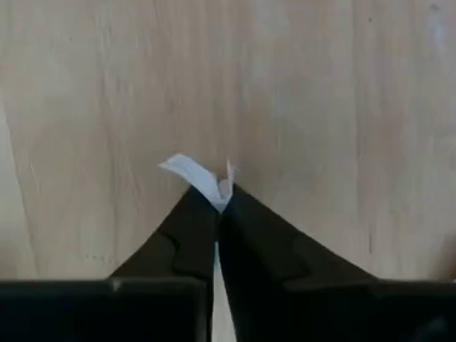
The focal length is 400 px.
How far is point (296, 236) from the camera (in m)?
0.072
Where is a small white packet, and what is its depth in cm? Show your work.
Position in the image: (200, 176)
Endpoints: (181, 154), (231, 192)
Span in pixels = sqrt((231 - 181)^2 + (192 - 154)^2) = 63 px
True span: about 1.5 cm
Distance = focal length * true span / span in pixels = 400 * 1.5 / 63 = 9.5 cm
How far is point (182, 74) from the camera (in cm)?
9.5
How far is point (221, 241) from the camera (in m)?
0.090
